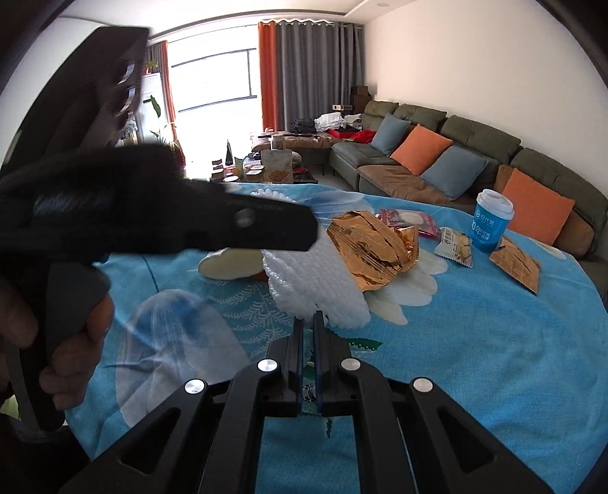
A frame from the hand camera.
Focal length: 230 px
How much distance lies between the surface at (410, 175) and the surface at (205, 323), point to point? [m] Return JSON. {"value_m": 1.643}
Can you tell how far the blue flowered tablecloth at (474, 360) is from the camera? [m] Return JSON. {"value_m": 0.145}
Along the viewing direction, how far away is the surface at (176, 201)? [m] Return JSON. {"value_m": 0.047}
